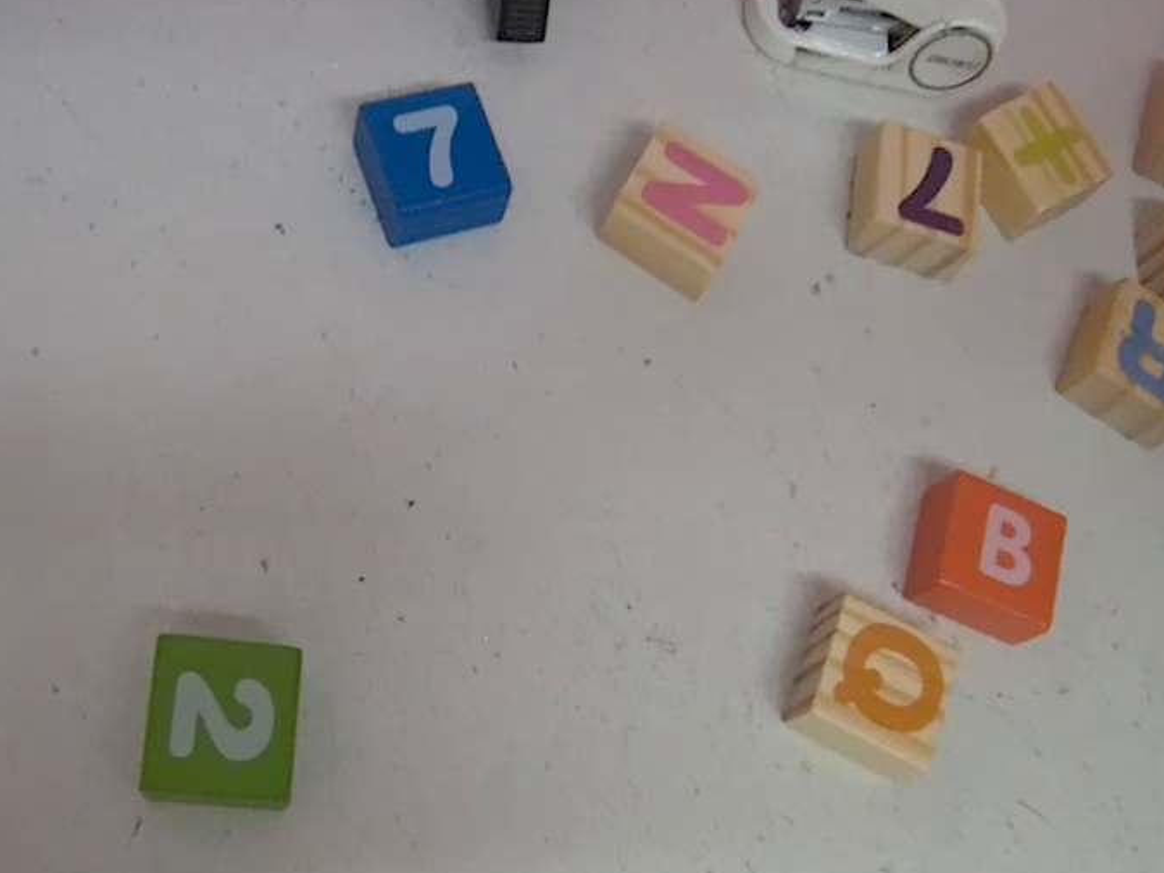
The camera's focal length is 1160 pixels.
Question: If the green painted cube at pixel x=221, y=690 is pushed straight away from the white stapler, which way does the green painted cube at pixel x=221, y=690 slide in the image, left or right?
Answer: left

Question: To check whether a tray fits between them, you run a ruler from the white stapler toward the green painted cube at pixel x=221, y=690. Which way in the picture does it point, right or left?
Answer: left

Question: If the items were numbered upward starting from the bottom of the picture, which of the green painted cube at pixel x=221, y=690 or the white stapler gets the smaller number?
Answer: the green painted cube

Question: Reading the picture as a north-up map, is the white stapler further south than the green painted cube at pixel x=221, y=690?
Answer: no

